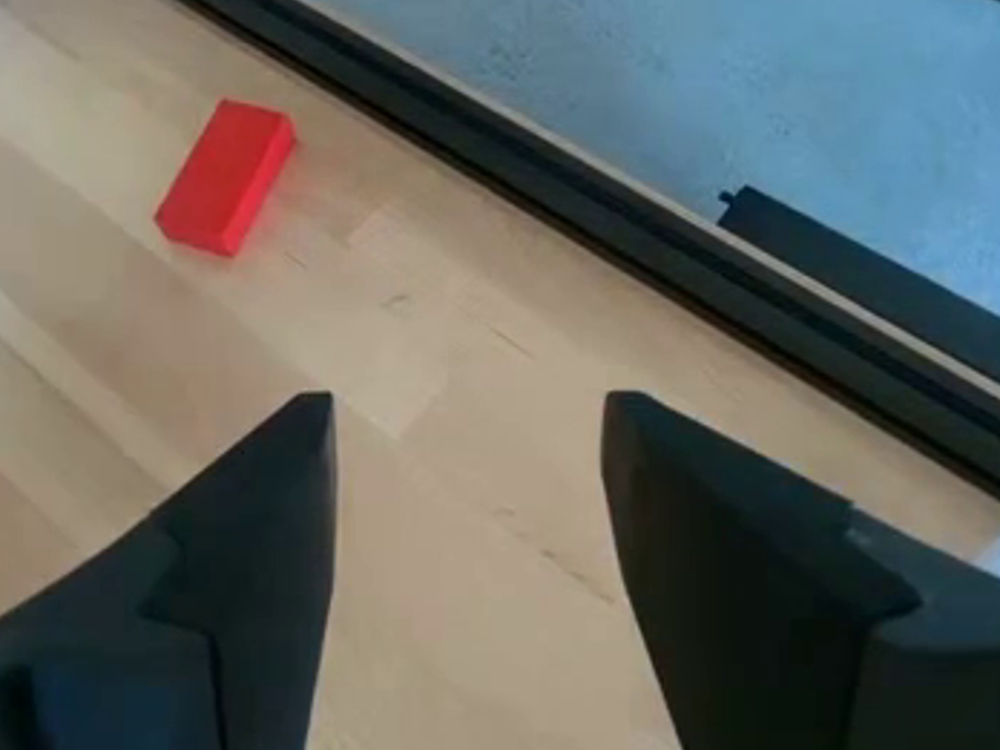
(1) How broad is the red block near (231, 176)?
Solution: about 3.6 cm
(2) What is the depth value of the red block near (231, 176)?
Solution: about 36.1 cm
